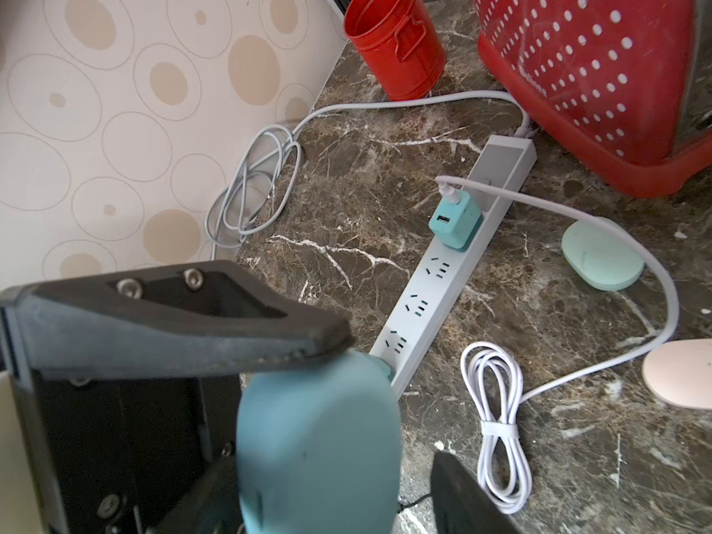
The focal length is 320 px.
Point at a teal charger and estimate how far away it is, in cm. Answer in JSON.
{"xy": [456, 221], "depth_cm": 28.8}
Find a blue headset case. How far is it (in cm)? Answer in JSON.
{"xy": [318, 461], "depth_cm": 7.5}
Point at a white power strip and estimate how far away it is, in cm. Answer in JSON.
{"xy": [466, 256], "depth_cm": 32.0}
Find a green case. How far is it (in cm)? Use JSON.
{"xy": [601, 256], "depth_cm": 25.6}
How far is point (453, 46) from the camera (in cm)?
45.0
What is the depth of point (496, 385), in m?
0.30
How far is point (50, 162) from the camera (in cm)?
49.1
